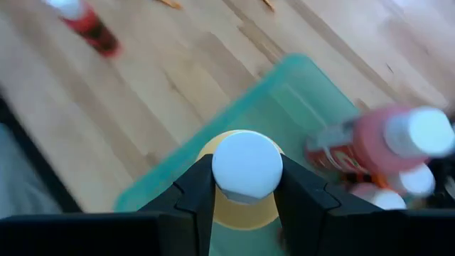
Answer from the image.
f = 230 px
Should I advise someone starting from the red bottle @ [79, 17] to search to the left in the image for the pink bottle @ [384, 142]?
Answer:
no
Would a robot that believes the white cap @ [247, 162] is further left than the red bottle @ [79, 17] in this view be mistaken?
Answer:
yes
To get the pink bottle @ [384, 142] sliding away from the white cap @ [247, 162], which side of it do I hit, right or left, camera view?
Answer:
left
